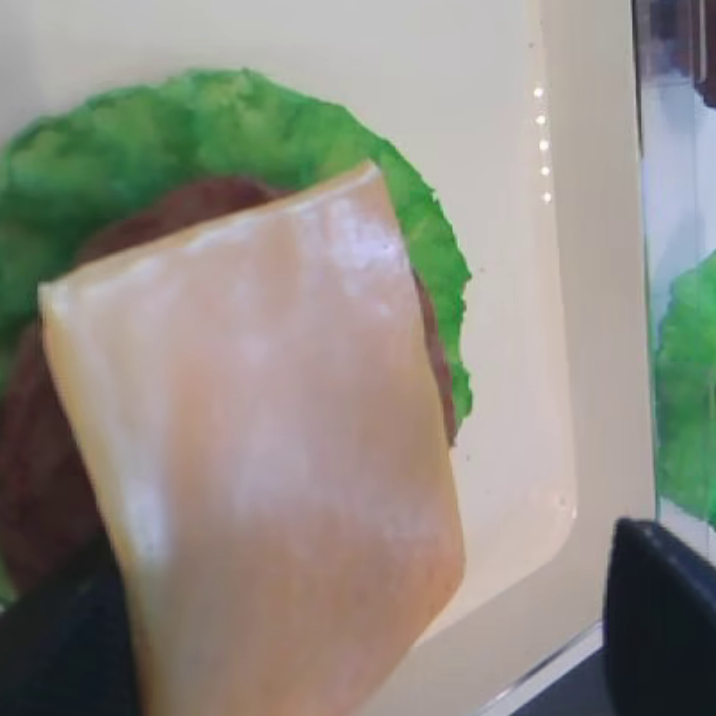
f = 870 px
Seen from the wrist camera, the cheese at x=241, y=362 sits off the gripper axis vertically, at 1 in up.
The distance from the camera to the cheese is 5 in.
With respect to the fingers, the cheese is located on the left.
